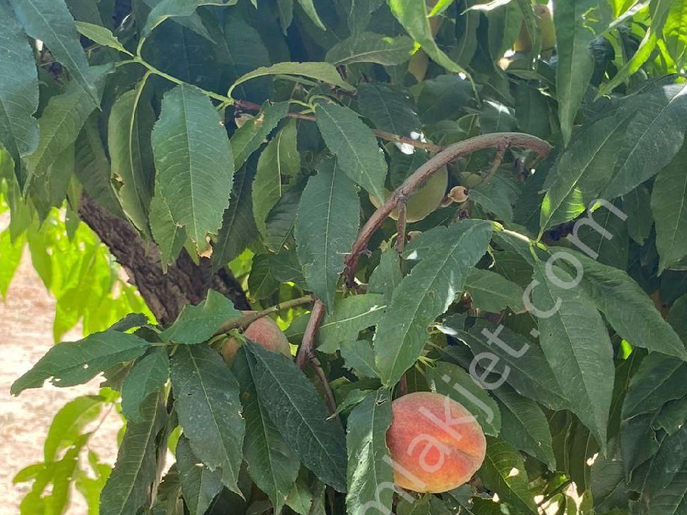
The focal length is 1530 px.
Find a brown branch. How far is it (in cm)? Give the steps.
Position in the image: (407, 195)
Edges: (296, 355), (532, 134)
Apparent size = √((532 - 296)² + (355 - 134)²) = 323 px
True size ≈ 20.1 cm
Distance from the camera = focal length × true size / apparent size = 1530 × 20.1 / 323 = 95.2 cm
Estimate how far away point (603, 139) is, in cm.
93.3
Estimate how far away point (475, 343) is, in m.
1.018
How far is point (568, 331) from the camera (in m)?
0.896
